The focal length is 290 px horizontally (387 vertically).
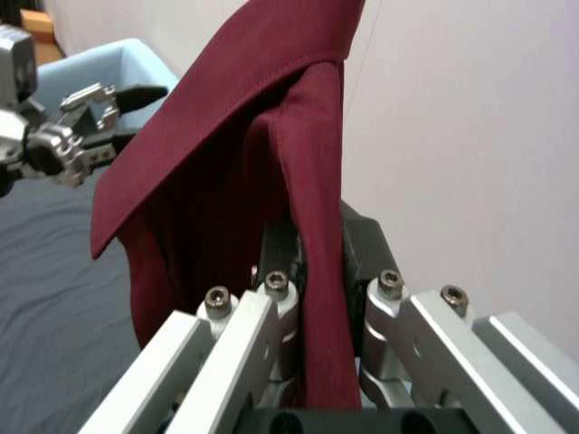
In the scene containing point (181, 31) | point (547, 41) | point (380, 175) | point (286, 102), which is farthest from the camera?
point (181, 31)

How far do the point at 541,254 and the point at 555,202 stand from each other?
7.0 cm

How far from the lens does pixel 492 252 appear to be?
21.46 inches

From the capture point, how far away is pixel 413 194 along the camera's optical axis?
632 millimetres

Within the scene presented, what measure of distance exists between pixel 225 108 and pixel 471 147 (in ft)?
1.853

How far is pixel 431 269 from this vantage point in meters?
0.631

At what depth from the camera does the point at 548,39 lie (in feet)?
1.485

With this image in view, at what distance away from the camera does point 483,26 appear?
505mm

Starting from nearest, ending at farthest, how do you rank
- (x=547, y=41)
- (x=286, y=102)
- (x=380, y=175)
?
(x=286, y=102) < (x=547, y=41) < (x=380, y=175)

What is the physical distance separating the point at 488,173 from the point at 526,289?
0.168 m

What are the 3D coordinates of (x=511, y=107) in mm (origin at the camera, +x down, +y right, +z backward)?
(-143, 383, -495)

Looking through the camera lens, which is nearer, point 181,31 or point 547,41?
point 547,41

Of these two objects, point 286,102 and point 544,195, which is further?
point 544,195

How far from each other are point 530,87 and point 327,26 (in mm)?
533

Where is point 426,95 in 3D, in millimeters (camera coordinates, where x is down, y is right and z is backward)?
(-185, 280, -584)

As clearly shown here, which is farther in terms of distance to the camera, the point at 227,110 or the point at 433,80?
the point at 433,80

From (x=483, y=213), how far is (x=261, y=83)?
22.59 inches

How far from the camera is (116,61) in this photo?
142.2 centimetres

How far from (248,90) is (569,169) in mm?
571

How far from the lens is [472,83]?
527 millimetres

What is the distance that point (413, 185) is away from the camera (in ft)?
2.066

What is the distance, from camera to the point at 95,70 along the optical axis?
4.456 feet

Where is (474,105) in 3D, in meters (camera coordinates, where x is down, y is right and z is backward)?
(-0.156, 0.343, -0.531)
